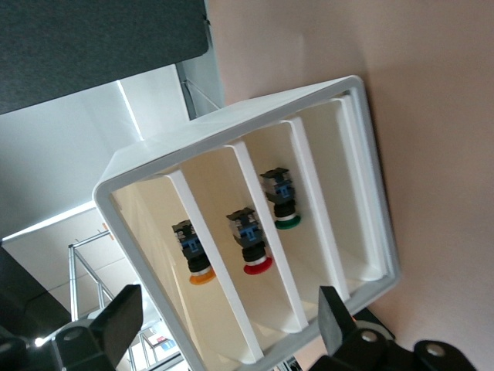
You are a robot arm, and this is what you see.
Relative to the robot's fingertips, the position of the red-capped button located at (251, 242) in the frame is higher.
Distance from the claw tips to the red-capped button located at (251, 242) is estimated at 197 mm.
